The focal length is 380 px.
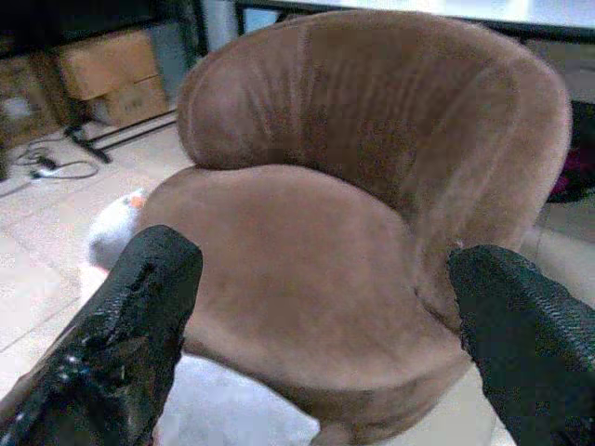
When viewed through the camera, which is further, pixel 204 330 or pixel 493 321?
pixel 204 330

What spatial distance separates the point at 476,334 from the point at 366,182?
80.1 cm

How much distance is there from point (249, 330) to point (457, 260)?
526 millimetres

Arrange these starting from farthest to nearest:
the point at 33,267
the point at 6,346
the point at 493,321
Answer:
the point at 33,267, the point at 6,346, the point at 493,321

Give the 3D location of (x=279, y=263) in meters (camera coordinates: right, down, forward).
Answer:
(-0.033, 0.079, 0.670)

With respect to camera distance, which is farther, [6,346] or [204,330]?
[6,346]

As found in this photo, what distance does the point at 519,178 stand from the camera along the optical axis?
507 millimetres

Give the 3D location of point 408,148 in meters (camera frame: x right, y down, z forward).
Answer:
(0.224, -0.144, 0.764)

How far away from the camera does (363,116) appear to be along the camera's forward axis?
0.832 m

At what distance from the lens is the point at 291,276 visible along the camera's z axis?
0.647 metres

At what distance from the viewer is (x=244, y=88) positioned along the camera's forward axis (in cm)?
90.7

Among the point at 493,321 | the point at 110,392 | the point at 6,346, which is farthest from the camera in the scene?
the point at 6,346

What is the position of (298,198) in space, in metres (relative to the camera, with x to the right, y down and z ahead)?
(0.002, -0.045, 0.837)

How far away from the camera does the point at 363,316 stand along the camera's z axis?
0.599m

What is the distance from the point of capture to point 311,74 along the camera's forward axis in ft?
2.915

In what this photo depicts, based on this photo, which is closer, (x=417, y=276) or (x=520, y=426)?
(x=520, y=426)

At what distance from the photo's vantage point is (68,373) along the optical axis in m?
0.060

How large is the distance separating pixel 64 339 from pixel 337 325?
549mm

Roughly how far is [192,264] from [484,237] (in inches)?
19.83

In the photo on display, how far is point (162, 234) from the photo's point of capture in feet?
0.304

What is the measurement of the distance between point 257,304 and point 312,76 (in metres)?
0.559

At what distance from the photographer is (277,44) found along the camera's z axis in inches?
35.53

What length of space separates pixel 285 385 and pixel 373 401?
0.434 feet
